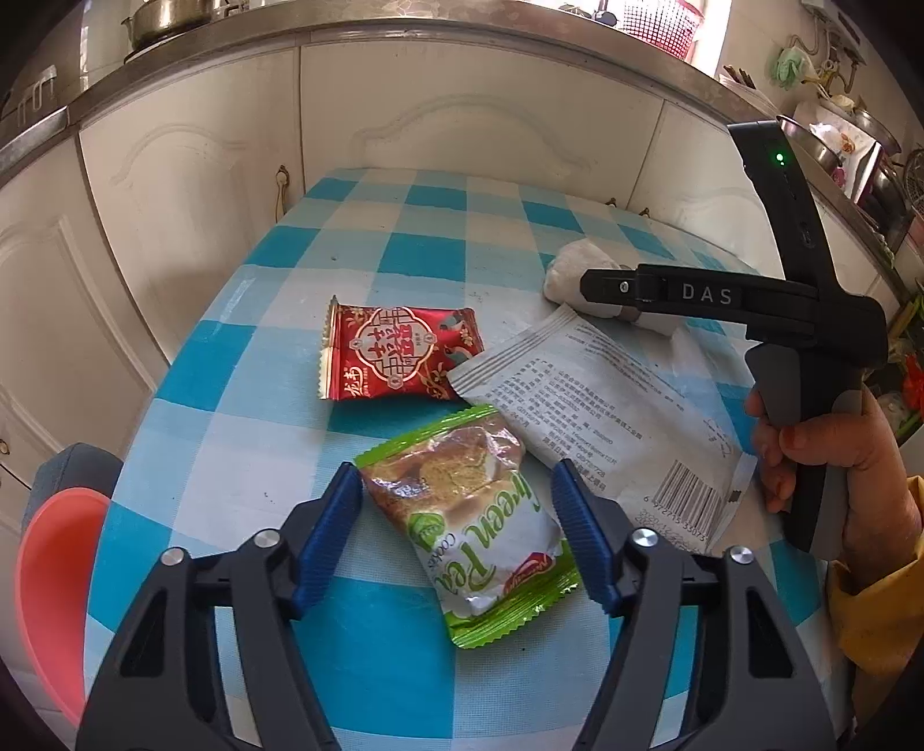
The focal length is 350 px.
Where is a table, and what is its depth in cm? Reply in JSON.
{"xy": [260, 405], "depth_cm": 13.9}
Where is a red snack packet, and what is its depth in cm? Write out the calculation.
Pixel: (399, 353)
Edges: (322, 348), (465, 359)
Size in pixels = sqrt((465 - 322)^2 + (359 - 348)^2) = 143 px
Actual size: about 6.3 cm
Distance = focal length * actual size / size in pixels = 350 * 6.3 / 143 = 15.4 cm
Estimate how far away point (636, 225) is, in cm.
34.7
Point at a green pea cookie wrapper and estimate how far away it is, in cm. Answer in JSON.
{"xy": [474, 520], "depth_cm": 9.9}
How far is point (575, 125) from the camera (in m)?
0.301
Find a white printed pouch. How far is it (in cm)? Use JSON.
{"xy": [601, 428], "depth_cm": 13.6}
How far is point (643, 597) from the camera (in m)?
0.053
